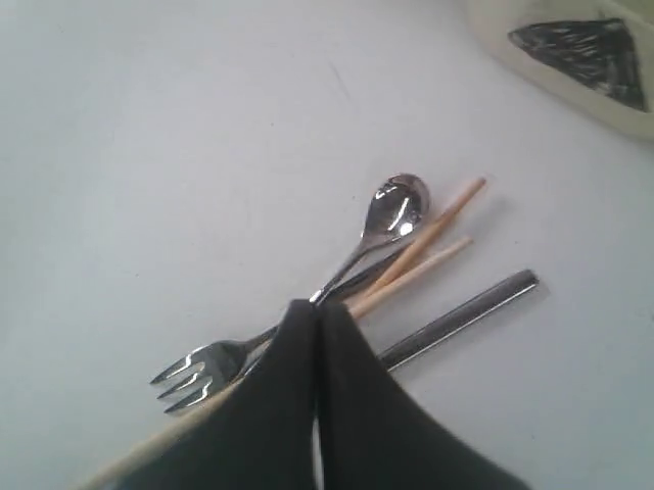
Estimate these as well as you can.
From this vantage point, how far off is point (x=104, y=173)? [centimetres] No need to be exact. Leave out the unit.
29
Depth estimate for point (x=358, y=45), please. [centimetres] No need to be exact. Leave out the unit.
31
From this vantage point, how far off is point (x=491, y=87)? [centimetres] No need to be exact. Leave out the unit.
30
Give me the depth of point (x=626, y=304). [centimetres] No need to be exact. Leave out the unit.
27
